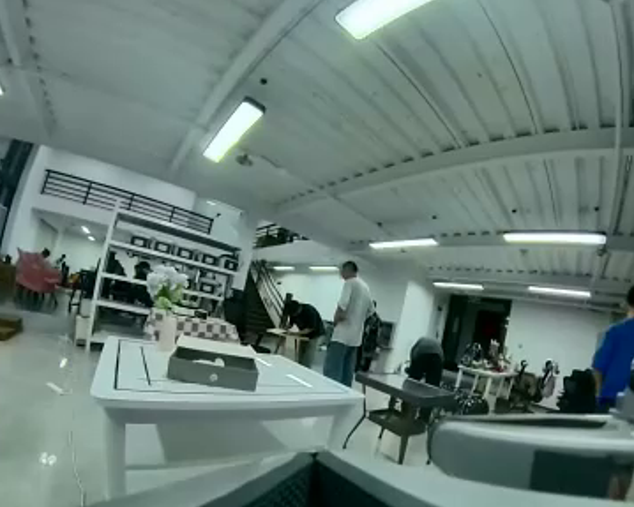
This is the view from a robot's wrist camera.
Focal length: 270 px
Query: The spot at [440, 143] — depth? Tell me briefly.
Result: Close to 2.44 metres.
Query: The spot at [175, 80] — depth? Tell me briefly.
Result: Close to 2.14 metres.
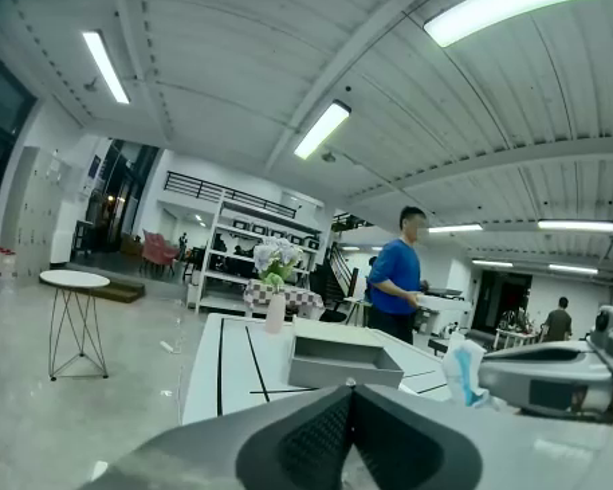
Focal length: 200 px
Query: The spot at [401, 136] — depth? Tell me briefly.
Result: Close to 2.17 metres.
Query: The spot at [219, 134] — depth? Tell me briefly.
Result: Close to 3.20 metres.
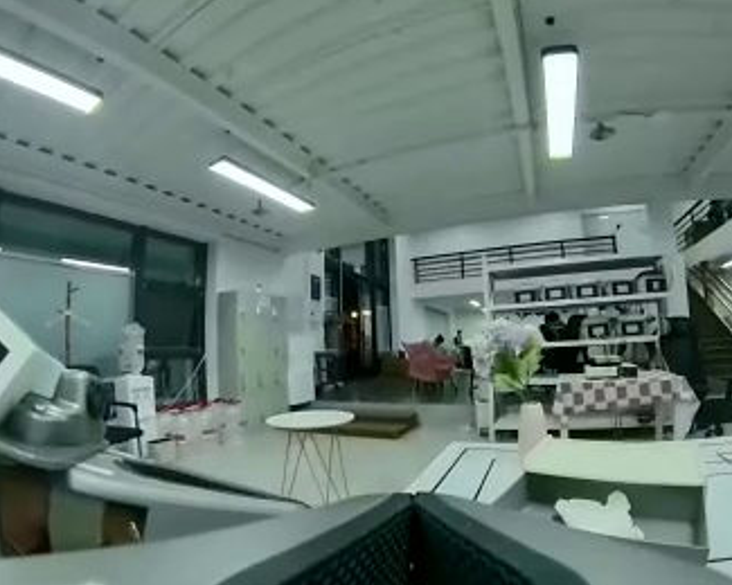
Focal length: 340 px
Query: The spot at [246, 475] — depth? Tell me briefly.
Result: Close to 2.49 metres.
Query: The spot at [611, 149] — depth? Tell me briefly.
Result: Close to 2.64 metres.
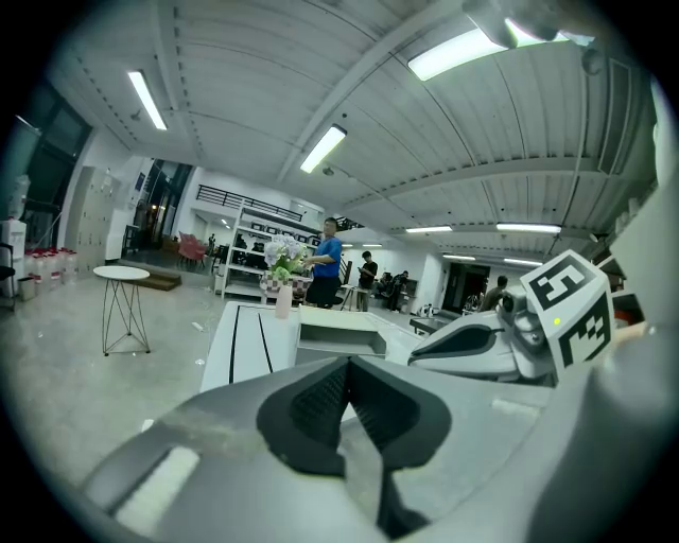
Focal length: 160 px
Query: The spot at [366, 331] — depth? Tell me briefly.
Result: Close to 0.47 metres.
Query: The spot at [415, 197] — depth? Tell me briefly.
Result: Close to 2.96 metres.
